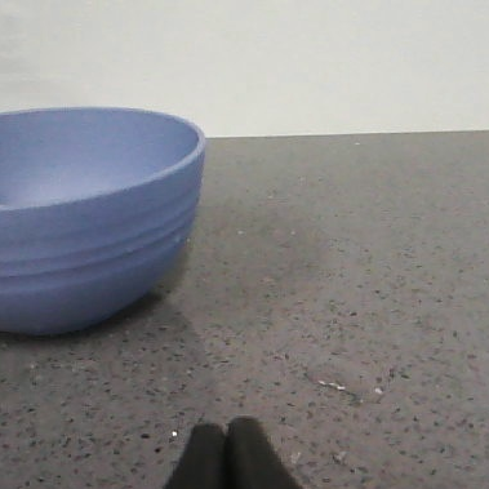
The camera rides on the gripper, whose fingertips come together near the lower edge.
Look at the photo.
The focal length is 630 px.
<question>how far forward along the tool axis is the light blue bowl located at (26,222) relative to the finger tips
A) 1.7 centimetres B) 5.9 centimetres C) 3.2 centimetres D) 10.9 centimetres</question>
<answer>D</answer>
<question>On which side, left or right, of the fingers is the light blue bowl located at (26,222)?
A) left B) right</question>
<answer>A</answer>
